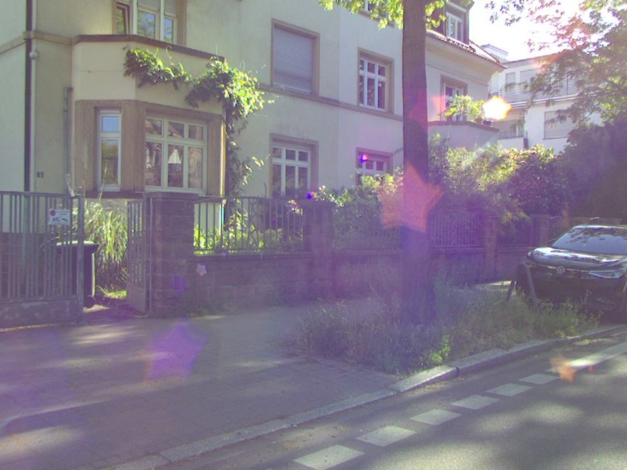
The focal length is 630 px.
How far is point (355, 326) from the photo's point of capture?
26.4 feet

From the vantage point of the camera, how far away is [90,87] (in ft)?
42.3

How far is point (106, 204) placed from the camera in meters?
13.0

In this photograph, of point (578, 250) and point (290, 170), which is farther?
point (290, 170)

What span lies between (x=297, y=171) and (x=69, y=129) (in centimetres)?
748

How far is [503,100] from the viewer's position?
142ft

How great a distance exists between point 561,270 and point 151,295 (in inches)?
277

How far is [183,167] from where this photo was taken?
1775 centimetres

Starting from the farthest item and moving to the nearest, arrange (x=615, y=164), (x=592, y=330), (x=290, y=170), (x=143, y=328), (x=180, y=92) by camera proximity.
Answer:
1. (x=615, y=164)
2. (x=290, y=170)
3. (x=180, y=92)
4. (x=592, y=330)
5. (x=143, y=328)

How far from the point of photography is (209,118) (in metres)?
14.6

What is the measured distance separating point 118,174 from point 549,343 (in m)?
8.79

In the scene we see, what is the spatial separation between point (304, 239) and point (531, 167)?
16.5 m

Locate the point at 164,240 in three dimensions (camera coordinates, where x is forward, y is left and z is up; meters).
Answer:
(9.06, 2.20, -0.08)

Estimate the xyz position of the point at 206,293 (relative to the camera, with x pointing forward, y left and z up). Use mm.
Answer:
(9618, 1657, -870)

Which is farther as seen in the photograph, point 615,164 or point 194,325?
point 615,164

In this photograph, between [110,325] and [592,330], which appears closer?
[110,325]

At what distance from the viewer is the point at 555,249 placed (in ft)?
39.0

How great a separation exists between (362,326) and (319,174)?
12158 millimetres

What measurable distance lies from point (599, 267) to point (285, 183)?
9.47 meters

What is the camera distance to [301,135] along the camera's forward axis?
61.5ft

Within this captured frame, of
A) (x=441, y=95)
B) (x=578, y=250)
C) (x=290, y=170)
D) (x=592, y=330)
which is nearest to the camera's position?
(x=592, y=330)

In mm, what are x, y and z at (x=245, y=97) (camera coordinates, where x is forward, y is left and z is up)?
(15547, 1703, 3296)

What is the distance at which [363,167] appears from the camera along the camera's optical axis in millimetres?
21362
